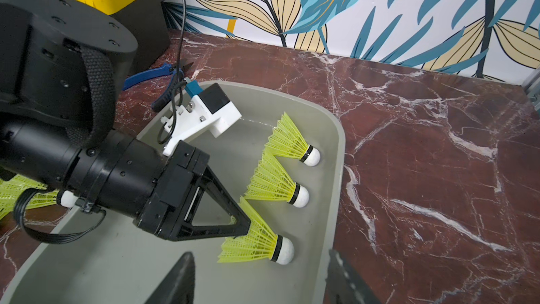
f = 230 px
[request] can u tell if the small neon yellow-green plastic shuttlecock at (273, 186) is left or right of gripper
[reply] Right.
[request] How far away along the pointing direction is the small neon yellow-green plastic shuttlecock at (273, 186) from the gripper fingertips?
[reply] About 16.4 centimetres.
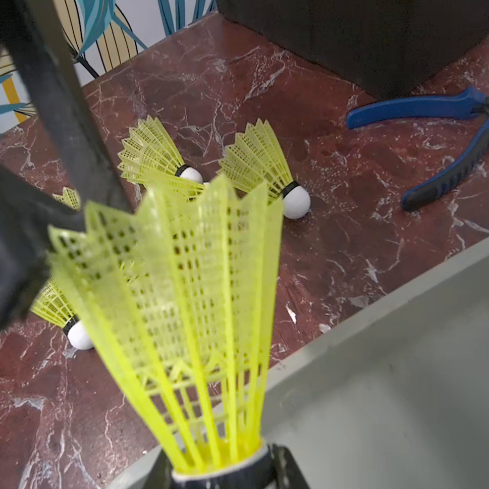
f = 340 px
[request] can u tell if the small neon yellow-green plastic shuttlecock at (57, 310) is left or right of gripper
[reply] Left.
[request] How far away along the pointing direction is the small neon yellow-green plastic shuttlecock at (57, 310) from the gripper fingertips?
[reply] About 17.0 centimetres.
